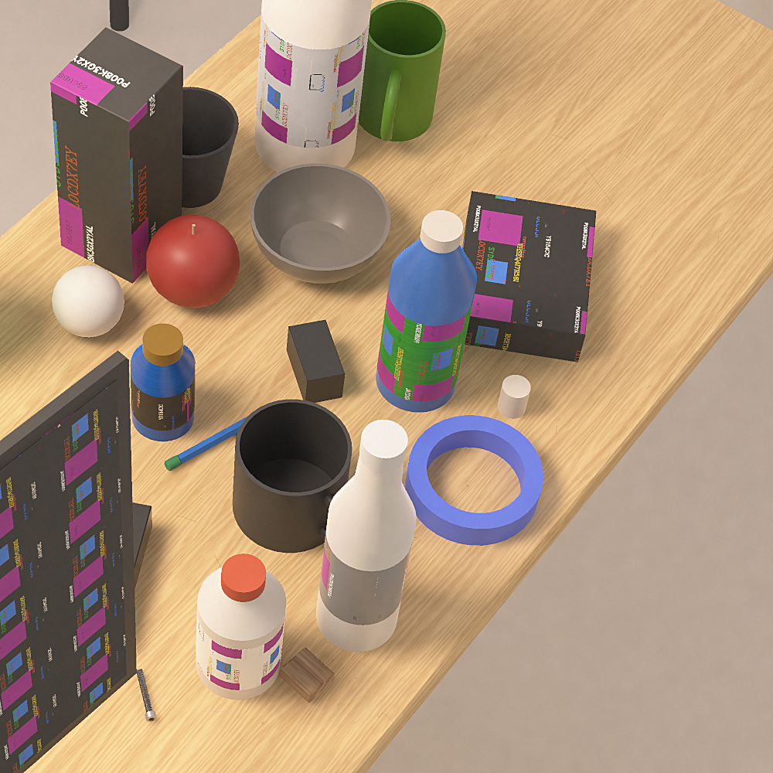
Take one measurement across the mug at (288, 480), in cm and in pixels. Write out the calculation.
Physical size ≈ 11.4 cm
Edge pixels: (279, 551), (300, 399)
Size in pixels = √((300 − 279)² + (551 − 399)²) = 153 px
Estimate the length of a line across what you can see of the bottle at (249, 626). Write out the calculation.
Physical size ≈ 5.9 cm
Edge pixels: (196, 625), (283, 628)
Size in pixels = √((283 − 196)² + (628 − 625)²) = 87 px
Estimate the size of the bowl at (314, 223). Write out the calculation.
Physical size ≈ 11.4 cm
Edge pixels: (250, 223), (389, 223)
Size in pixels = 389 − 250 = 139 px
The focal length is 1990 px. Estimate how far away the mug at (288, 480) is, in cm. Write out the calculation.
Depth = focal length × physical size ÷ size in pixels = 1990 × 11.4 ÷ 153 = 148.3 cm
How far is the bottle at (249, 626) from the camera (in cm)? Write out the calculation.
Depth = focal length × physical size ÷ size in pixels = 1990 × 5.9 ÷ 87 = 135.0 cm
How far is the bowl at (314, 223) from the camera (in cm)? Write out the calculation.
Depth = focal length × physical size ÷ size in pixels = 1990 × 11.4 ÷ 139 = 163.2 cm
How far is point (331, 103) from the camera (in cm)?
163.6
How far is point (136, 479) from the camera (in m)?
1.51
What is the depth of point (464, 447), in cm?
155.7
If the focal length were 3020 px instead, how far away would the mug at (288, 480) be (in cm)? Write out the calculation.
Depth = focal length × physical size ÷ size in pixels = 3020 × 11.4 ÷ 153 = 225.0 cm
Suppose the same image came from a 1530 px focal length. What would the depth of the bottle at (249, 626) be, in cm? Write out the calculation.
Depth = focal length × physical size ÷ size in pixels = 1530 × 5.9 ÷ 87 = 103.8 cm
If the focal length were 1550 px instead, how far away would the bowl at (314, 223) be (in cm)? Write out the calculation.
Depth = focal length × physical size ÷ size in pixels = 1550 × 11.4 ÷ 139 = 127.1 cm
